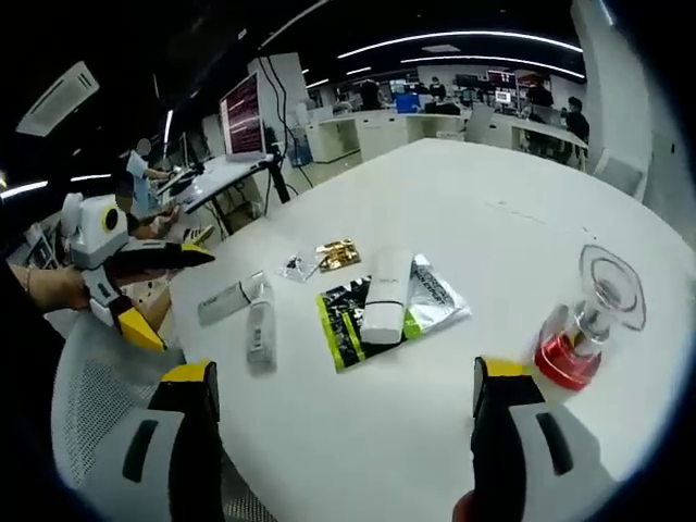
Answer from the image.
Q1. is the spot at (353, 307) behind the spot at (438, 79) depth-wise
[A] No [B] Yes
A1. A

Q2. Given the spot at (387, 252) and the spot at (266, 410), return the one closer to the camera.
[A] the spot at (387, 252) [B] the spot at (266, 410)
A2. B

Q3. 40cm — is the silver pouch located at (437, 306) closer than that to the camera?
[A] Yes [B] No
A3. A

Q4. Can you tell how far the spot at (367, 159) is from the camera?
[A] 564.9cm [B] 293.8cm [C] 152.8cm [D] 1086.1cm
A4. B

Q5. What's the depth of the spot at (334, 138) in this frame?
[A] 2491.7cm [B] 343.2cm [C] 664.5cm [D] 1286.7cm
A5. B

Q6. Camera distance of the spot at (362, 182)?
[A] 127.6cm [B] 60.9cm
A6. B

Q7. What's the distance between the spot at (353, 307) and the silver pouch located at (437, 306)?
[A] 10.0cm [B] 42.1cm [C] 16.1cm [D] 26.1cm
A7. A

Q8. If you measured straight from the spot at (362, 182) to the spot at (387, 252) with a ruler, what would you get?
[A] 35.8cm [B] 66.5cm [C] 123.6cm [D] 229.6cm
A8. A

